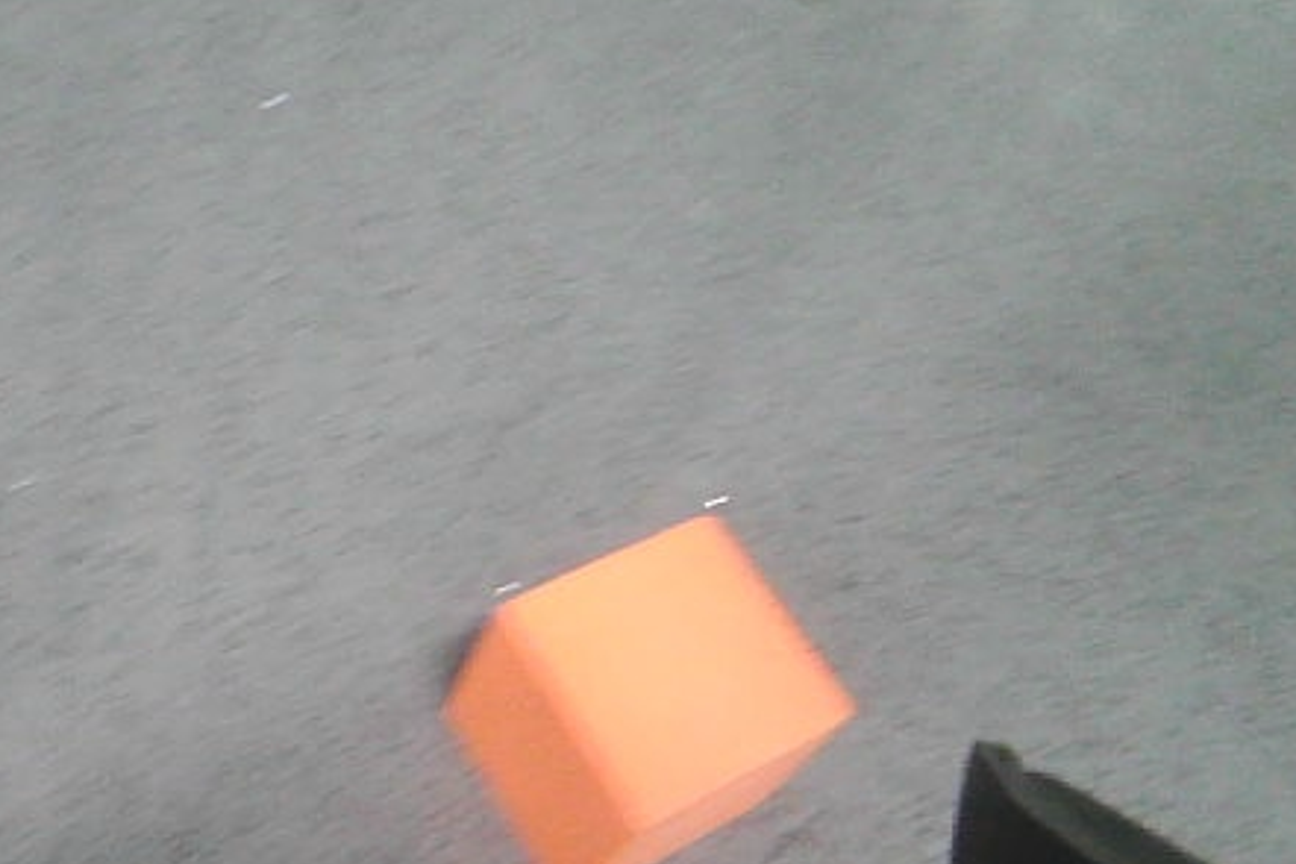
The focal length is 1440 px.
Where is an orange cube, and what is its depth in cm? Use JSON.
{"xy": [648, 692], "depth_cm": 32.0}
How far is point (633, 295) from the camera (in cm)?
46.9
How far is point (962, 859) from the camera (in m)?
0.10
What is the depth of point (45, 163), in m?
0.45
